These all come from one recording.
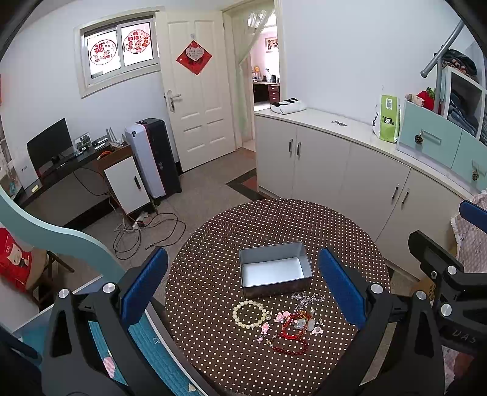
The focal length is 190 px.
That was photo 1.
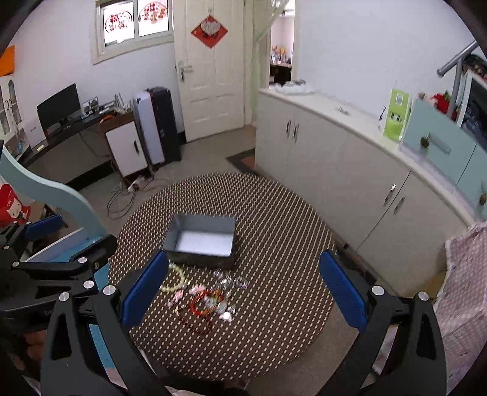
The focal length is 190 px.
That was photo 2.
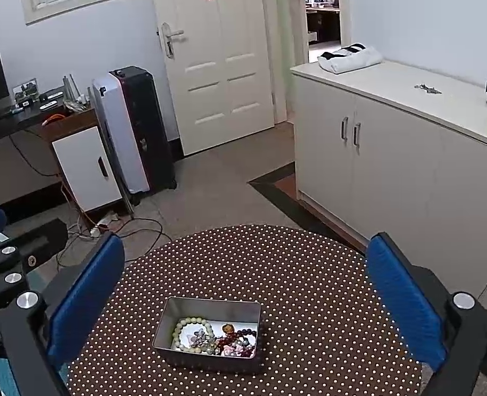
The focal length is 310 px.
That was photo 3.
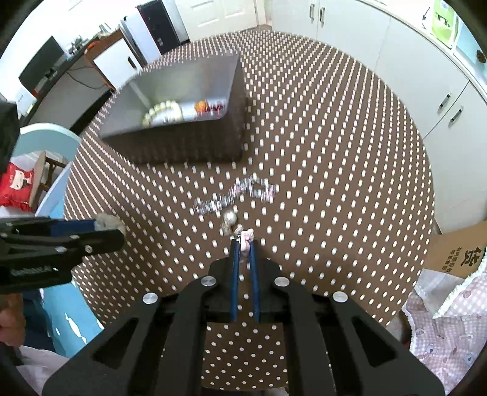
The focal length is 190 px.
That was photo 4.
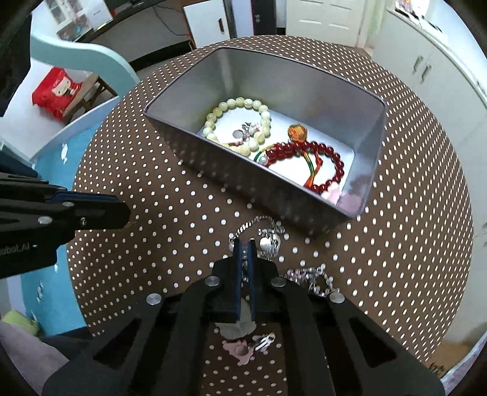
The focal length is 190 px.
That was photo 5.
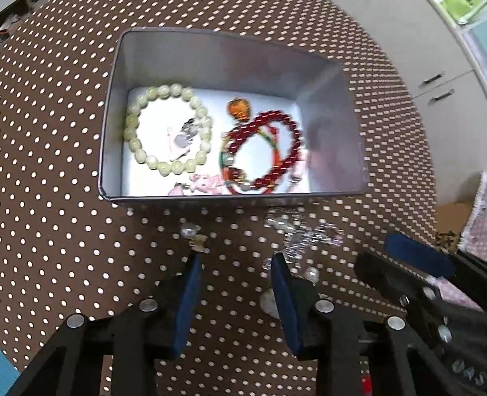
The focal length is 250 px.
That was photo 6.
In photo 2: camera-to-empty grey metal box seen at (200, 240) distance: 1.4 feet
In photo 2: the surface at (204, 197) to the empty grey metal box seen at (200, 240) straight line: 0.5 feet
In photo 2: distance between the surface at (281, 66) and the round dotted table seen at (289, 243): 12.0 feet
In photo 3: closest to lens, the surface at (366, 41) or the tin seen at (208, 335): the tin seen at (208, 335)
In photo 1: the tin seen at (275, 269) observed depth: 1.3 feet
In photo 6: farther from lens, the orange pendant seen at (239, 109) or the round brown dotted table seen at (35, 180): the orange pendant
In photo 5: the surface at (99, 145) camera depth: 0.6 feet
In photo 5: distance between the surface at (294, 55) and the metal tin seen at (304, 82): 0.5 feet
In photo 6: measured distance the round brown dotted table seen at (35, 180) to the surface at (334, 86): 0.7 feet
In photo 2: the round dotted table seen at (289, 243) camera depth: 1.3 feet
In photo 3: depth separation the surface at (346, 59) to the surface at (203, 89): 3.1 feet
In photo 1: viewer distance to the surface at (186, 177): 6.9 feet
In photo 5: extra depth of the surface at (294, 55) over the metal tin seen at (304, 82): 0.3 feet
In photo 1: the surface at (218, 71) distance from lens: 6.1 feet
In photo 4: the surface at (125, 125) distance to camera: 0.6 feet
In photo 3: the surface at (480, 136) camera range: 2.3 feet
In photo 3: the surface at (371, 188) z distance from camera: 3.9 feet
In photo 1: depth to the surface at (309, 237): 1.6 feet
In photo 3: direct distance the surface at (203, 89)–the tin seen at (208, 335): 6.6 feet
